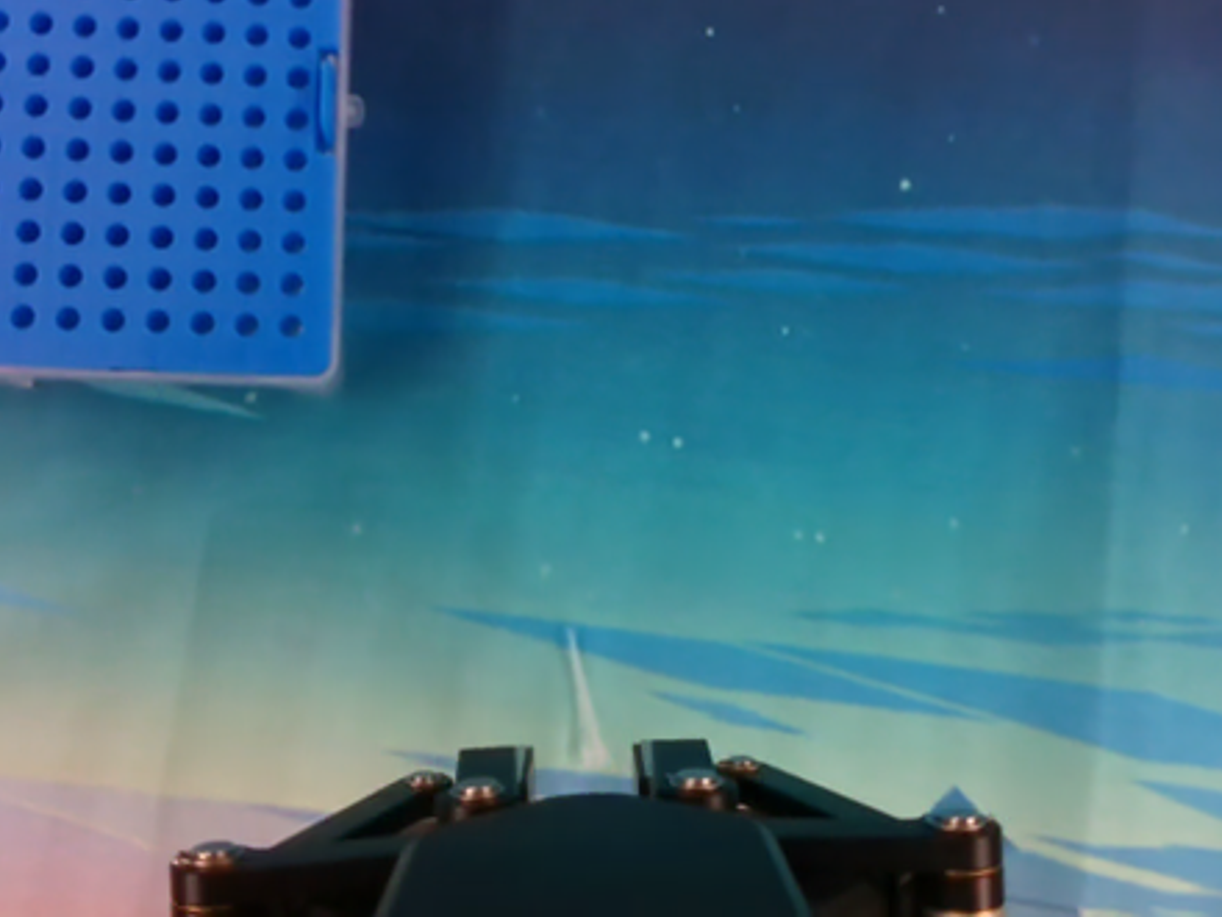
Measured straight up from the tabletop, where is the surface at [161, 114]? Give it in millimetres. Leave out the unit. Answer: 31
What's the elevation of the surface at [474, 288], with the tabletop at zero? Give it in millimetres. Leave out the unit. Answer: 0
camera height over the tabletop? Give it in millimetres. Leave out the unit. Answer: 304
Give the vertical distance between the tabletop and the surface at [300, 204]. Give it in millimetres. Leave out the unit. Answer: 32
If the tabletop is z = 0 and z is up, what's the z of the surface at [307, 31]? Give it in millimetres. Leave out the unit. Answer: 35
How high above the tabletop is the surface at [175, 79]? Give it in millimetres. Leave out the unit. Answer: 29
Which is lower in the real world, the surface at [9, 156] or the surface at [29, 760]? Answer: surface at [29, 760]
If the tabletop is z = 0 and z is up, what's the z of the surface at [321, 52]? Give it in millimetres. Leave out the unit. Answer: 34
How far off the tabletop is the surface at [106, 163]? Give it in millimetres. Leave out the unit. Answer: 32
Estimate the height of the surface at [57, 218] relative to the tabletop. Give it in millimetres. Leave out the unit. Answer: 31
